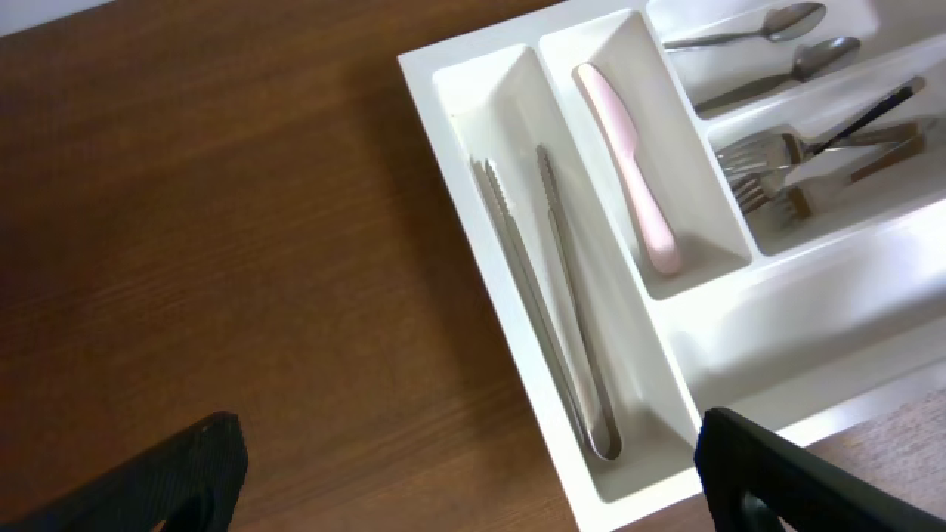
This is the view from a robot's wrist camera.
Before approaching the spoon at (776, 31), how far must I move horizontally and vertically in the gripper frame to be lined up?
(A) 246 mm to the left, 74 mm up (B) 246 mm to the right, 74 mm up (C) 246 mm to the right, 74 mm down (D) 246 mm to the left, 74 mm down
B
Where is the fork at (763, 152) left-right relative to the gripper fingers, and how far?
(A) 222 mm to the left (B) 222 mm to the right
B
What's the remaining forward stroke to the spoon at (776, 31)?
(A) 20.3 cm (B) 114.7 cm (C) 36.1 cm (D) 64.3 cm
C
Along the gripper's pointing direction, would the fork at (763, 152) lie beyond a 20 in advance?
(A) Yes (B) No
B
